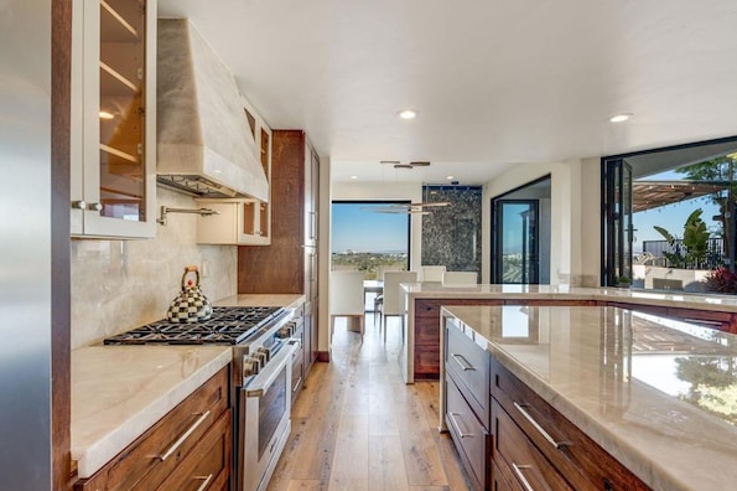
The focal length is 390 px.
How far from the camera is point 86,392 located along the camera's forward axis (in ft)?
3.39

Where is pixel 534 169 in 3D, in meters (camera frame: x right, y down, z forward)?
(2.38, -1.09, 5.62)

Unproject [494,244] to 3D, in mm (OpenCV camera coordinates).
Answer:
(2523, -11, 7805)

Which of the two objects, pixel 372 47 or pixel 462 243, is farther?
pixel 462 243

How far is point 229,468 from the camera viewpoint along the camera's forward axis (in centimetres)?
153

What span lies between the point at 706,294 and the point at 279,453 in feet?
13.2

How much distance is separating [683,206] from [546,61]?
274 cm

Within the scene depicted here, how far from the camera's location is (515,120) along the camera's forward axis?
127 inches

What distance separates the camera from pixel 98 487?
0.79 meters

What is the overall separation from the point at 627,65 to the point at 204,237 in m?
2.73

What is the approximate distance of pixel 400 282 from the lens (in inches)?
217

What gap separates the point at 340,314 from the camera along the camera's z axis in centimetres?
546

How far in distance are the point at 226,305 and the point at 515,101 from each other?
2.46m

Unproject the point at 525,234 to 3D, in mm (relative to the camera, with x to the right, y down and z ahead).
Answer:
(2800, -186, 6958)

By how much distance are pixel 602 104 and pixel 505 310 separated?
172 centimetres

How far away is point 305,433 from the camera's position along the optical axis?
266 centimetres

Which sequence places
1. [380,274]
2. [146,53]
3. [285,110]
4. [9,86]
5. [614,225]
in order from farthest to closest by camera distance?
[380,274], [614,225], [285,110], [146,53], [9,86]

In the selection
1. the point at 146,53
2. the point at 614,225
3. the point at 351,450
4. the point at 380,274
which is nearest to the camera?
the point at 146,53

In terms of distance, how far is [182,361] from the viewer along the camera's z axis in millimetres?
1334

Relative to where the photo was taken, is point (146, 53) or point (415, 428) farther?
point (415, 428)

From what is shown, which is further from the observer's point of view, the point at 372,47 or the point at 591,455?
the point at 372,47

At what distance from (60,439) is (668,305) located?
389 cm

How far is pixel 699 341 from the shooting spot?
146 centimetres
